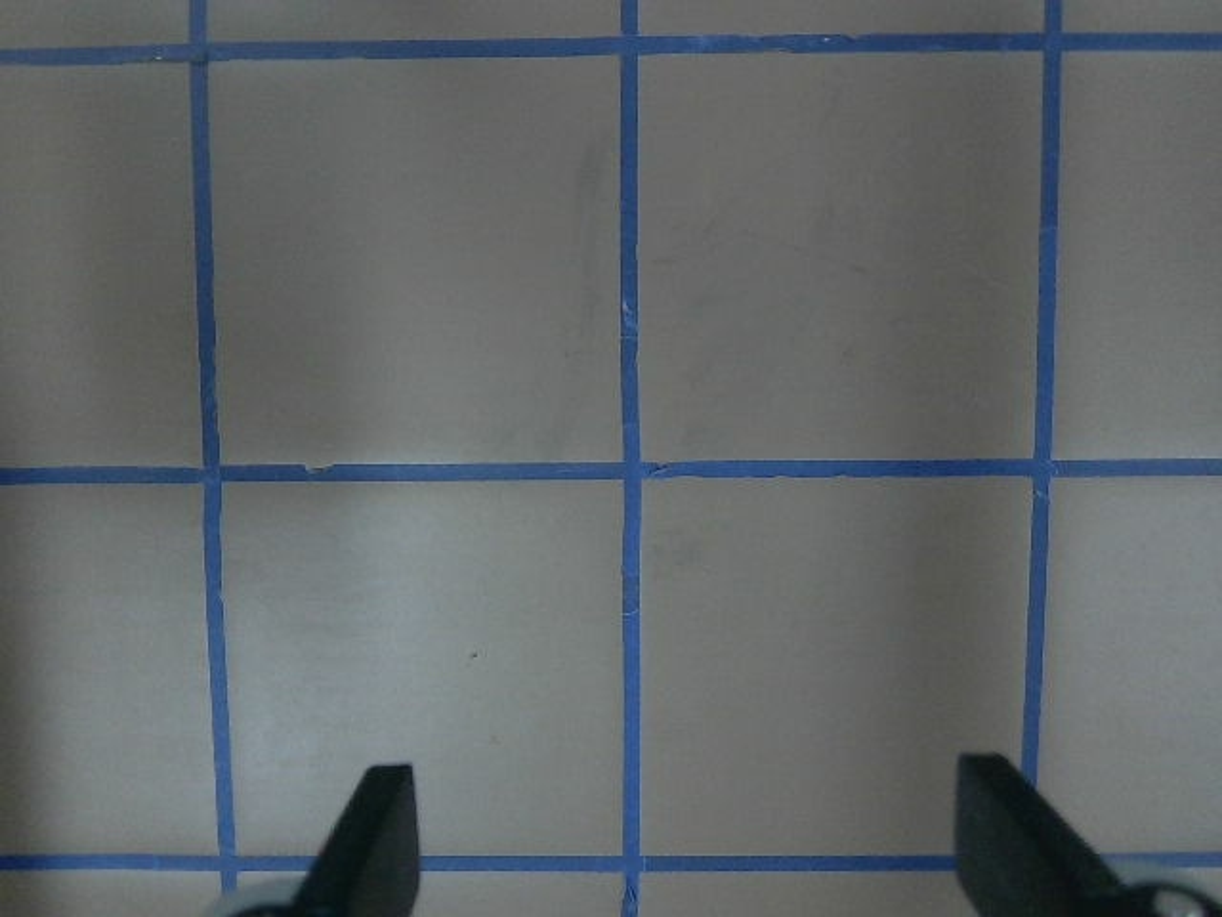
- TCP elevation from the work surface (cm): 36.3
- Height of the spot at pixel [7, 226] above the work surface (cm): 0.0
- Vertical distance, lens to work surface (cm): 51.7
